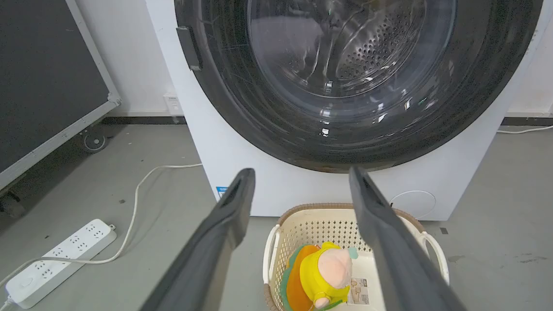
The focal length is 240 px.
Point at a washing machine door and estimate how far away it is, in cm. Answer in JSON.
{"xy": [349, 79], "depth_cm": 43.3}
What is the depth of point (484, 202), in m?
0.691
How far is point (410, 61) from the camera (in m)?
0.409
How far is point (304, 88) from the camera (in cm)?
44.5
